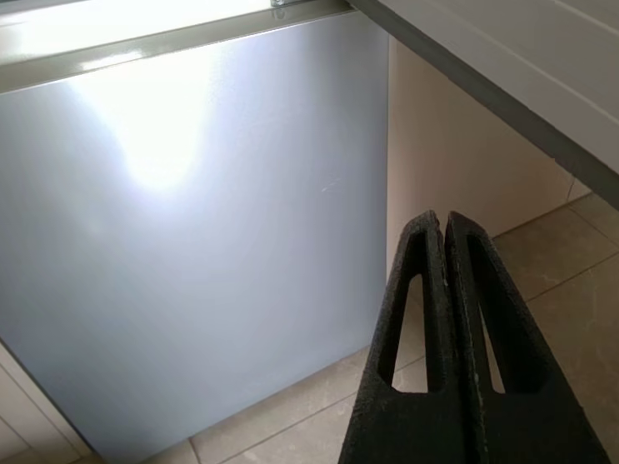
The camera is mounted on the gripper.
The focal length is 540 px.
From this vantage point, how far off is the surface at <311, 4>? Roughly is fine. Approximately 75 centimetres.
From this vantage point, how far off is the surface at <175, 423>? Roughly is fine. Approximately 108 centimetres.
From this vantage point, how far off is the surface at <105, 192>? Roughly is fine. Approximately 73 centimetres.
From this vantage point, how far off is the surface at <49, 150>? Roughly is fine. Approximately 67 centimetres.
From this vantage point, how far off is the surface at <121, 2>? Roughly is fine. Approximately 68 centimetres.
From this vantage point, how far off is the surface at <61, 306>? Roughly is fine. Approximately 81 centimetres.
